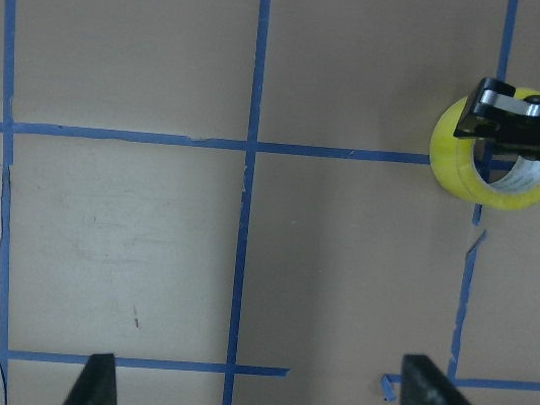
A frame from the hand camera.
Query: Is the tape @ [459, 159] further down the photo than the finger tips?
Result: no
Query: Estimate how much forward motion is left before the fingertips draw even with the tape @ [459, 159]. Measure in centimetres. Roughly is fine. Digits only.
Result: 28
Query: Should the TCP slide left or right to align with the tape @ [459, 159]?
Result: right
